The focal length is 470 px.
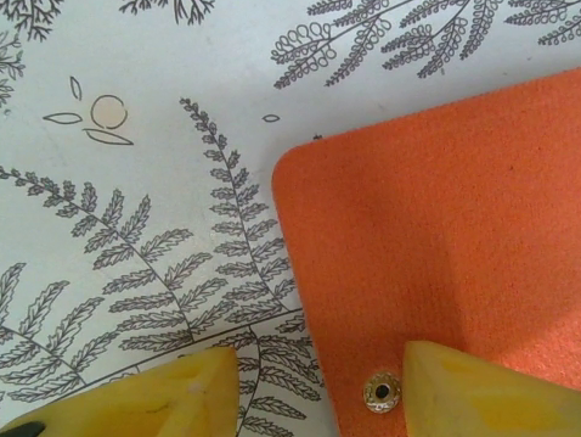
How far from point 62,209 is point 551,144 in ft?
0.33

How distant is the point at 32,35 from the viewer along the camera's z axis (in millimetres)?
98

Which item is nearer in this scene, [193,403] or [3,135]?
[193,403]

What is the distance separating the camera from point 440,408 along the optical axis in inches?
2.66

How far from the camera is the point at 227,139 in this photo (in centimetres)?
9.7

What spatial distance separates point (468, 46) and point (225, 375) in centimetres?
7.9

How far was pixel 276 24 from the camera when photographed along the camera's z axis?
9.5 cm

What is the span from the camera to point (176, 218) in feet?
0.33

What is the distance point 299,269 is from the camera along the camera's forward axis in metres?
0.09

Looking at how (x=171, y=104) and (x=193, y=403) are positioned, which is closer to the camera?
(x=193, y=403)

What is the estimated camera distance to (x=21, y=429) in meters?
0.07

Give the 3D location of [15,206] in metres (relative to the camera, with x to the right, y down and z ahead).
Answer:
(-0.057, -0.003, 0.101)

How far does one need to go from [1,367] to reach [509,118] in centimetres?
11.6

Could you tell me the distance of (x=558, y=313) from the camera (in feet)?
0.30

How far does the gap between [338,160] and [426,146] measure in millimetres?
17

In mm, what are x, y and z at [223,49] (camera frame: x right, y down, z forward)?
(-14, -35, 96)

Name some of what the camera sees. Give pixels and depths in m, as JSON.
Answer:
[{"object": "tablecloth", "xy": [102, 84], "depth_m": 0.098}, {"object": "card holder", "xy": [490, 244], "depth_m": 0.091}, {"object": "small snap stud", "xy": [381, 392], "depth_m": 0.096}]
